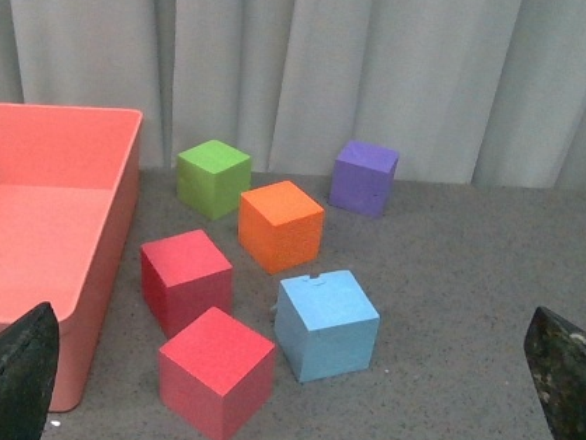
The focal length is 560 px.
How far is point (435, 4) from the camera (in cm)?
60.7
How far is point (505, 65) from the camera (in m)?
0.66
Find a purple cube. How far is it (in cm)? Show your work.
Location: (366, 166)
Opposite edges: (354, 210), (371, 144)
Apparent size = √((371 - 354)² + (210 - 144)²) = 68 px
Actual size ≈ 8.0 cm
Distance = focal length · actual size / apparent size = 560 · 8.0 / 68 = 65.9 cm
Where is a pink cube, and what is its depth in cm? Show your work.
Location: (216, 367)
Opposite edges: (182, 416), (249, 327)
Apparent size = √((249 - 182)² + (416 - 327)²) = 111 px
Actual size ≈ 7.9 cm
Distance = focal length · actual size / apparent size = 560 · 7.9 / 111 = 39.9 cm
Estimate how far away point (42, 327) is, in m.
0.09
